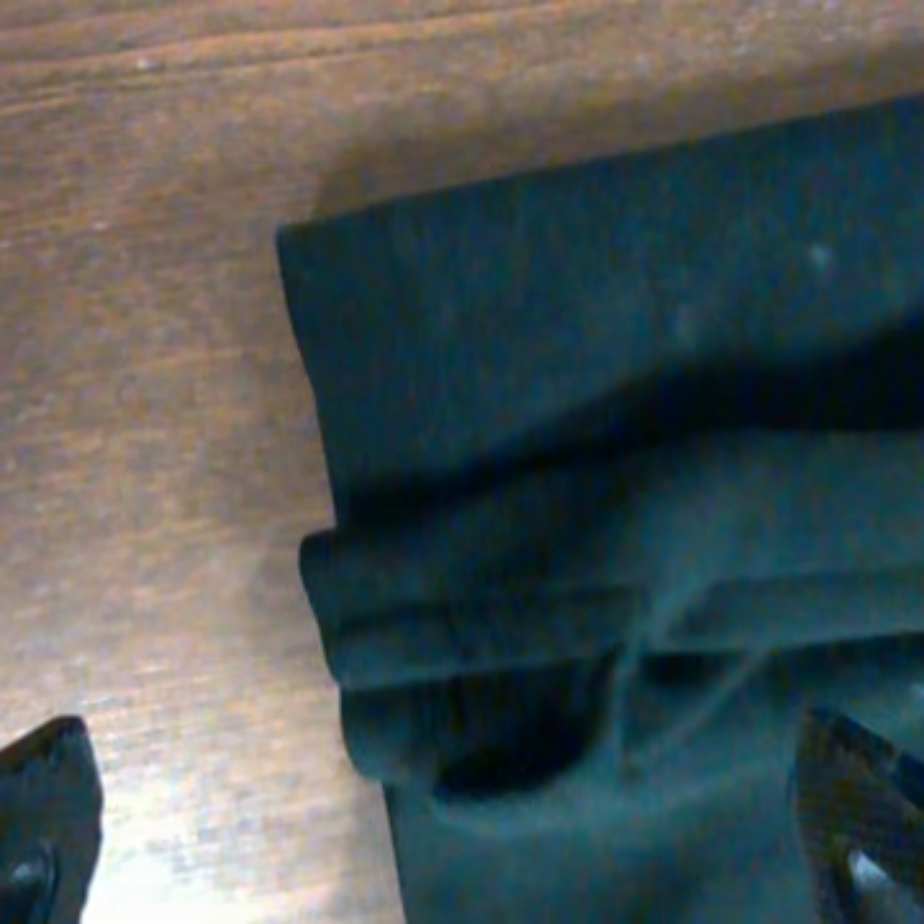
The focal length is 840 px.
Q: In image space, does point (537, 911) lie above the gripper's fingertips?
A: no
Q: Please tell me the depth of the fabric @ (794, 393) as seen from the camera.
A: 135 millimetres
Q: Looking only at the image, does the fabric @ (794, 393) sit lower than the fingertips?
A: no
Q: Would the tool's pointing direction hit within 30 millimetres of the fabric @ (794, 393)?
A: no
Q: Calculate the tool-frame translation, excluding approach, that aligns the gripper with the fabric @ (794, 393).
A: right: 56 millimetres / up: 23 millimetres
